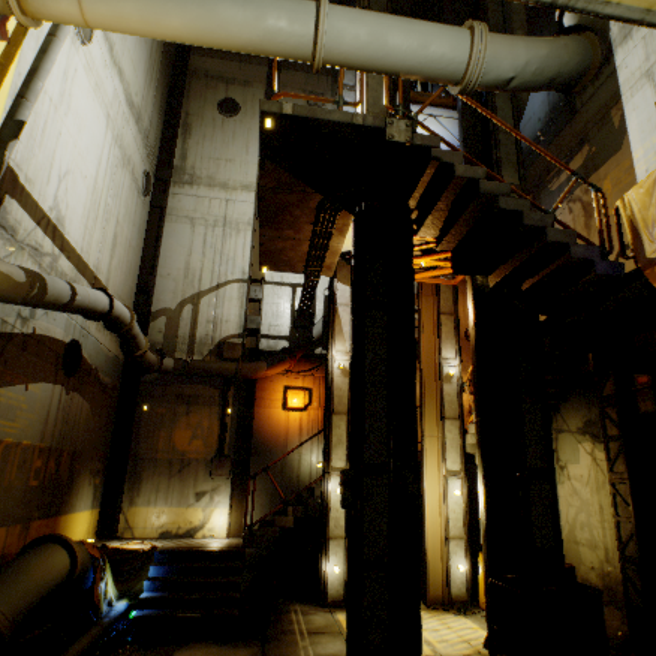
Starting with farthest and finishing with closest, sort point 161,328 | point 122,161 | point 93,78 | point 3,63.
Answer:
point 161,328
point 122,161
point 93,78
point 3,63

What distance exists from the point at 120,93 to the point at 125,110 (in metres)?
0.49

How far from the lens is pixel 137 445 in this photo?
1408 centimetres

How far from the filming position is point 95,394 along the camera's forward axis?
1229 cm

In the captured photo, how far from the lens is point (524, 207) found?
24.6 feet

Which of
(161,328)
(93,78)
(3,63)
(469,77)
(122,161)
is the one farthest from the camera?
(161,328)

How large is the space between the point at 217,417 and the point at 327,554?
5327mm

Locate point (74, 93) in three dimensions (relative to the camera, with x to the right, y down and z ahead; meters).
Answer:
(-5.07, -4.70, 9.87)

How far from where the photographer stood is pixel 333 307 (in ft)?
43.7

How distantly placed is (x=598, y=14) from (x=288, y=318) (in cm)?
1226

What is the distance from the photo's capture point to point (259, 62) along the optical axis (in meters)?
18.7

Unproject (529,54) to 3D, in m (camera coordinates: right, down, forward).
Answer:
(1.95, -2.64, 4.56)

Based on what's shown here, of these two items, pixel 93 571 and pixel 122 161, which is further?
pixel 122 161

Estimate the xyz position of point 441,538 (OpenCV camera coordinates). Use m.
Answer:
(2.83, 5.24, 11.80)

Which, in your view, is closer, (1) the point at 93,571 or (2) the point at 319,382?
(1) the point at 93,571

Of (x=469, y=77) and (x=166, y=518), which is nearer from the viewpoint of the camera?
(x=469, y=77)

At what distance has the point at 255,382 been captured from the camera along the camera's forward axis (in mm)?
14837

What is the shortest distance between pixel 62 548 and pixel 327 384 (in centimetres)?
672

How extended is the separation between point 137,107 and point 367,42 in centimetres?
1185

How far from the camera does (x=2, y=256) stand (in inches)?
305

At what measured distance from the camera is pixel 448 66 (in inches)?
177

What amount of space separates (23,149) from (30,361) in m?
3.65

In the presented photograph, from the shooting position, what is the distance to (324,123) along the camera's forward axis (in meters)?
7.55
